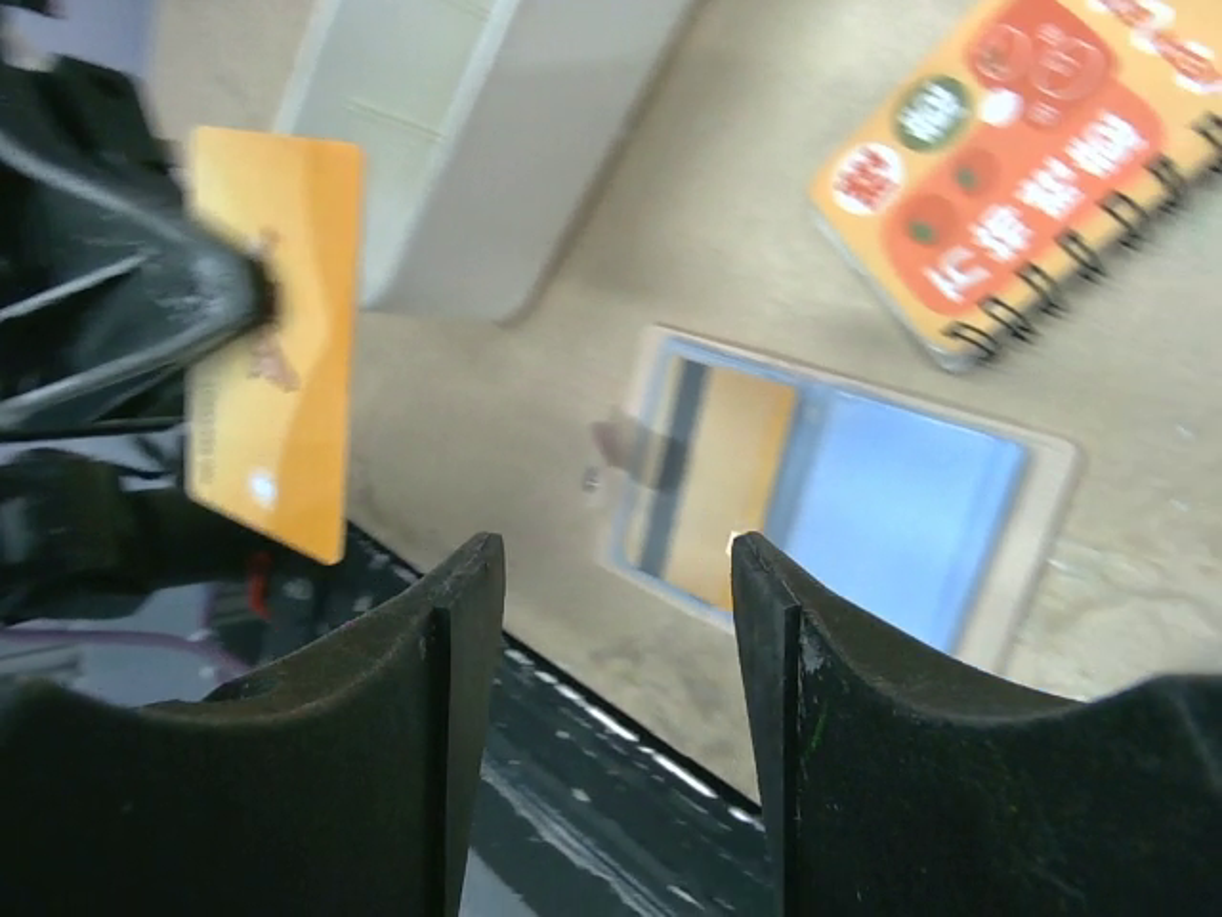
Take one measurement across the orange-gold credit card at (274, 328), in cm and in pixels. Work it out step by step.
Real size ~ 8.4 cm
Edge pixels: (272, 537), (276, 134)
Size in the image = sqrt((276 - 272)**2 + (537 - 134)**2) = 403 px
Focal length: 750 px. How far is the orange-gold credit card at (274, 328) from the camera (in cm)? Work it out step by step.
Distance = focal length * real size / size in the image = 750 * 8.4 / 403 = 15.6 cm
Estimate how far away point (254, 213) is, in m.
0.152
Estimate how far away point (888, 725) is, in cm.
6.0
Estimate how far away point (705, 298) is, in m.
0.288
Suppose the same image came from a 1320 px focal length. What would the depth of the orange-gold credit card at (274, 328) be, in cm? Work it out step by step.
Distance = focal length * real size / size in the image = 1320 * 8.4 / 403 = 27.5 cm
